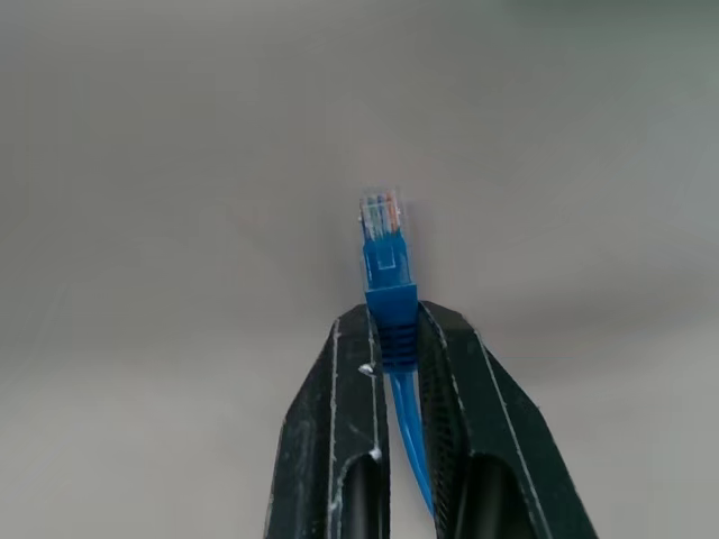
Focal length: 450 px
Say the depth of pixel (x=338, y=220). Give it in cm. Digits only. -> 10.8
what depth is pixel (x=455, y=206) at
Give it in cm. Digits only. -> 10.9
Need the farther of pixel (x=345, y=193) and pixel (x=438, y=477) from the camera. -> pixel (x=345, y=193)
Pixel (x=410, y=382) or pixel (x=489, y=374), farther from camera? -> pixel (x=410, y=382)
From this vantage point, how far off is pixel (x=326, y=367), in cm? Digits only. -> 7.1
Pixel (x=345, y=193) from pixel (x=326, y=367), distance, in cm? Digits only. -> 5.1
Q: distance between pixel (x=489, y=374) and pixel (x=410, y=382), in cm? Digits only. -> 3.3
Tell me how far it is between pixel (x=438, y=477) and pixel (x=455, y=206). Give it in cm. Digits only. -> 6.3
